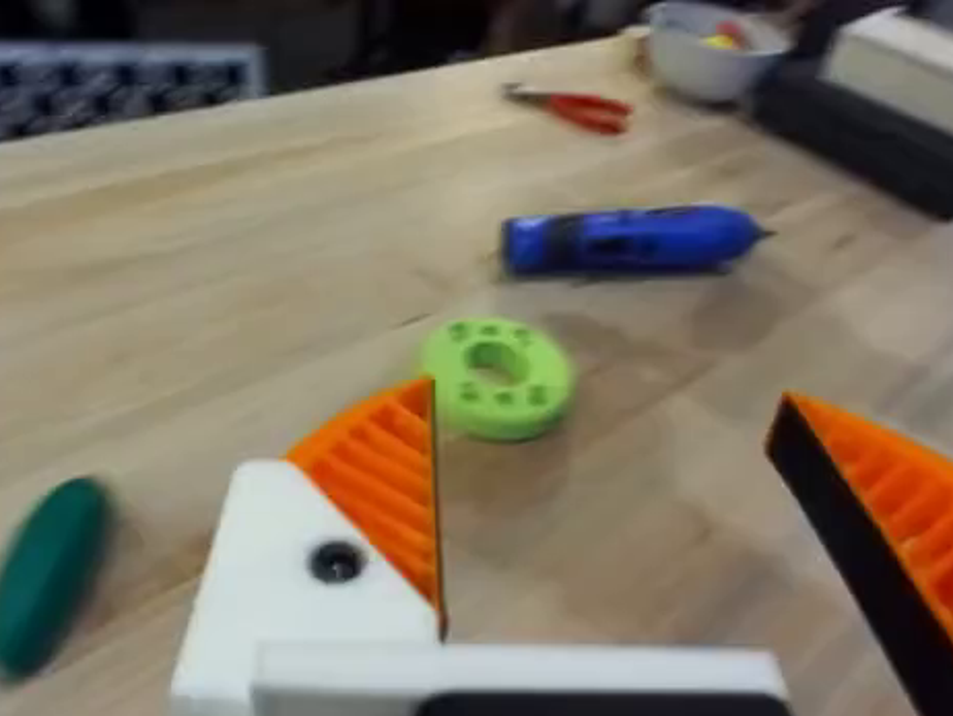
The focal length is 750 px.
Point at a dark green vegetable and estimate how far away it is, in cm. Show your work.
Position in the image: (46, 574)
Edges: (3, 557), (86, 599)
Size in the image = √((86 - 3)² + (599 - 557)²) = 93 px
True size ≈ 3.6 cm
Depth = focal length · true size / size in the image = 750 · 3.6 / 93 = 29.0 cm
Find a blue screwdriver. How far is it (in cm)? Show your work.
Position in the image: (626, 236)
Edges: (631, 209), (634, 275)
Size in the image = √((634 - 631)² + (275 - 209)²) = 66 px
True size ≈ 4.8 cm
Depth = focal length · true size / size in the image = 750 · 4.8 / 66 = 54.5 cm
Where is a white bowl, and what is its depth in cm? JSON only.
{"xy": [714, 50], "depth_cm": 76.5}
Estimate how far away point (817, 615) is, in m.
0.365
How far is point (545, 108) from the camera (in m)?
0.764
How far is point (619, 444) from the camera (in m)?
0.428
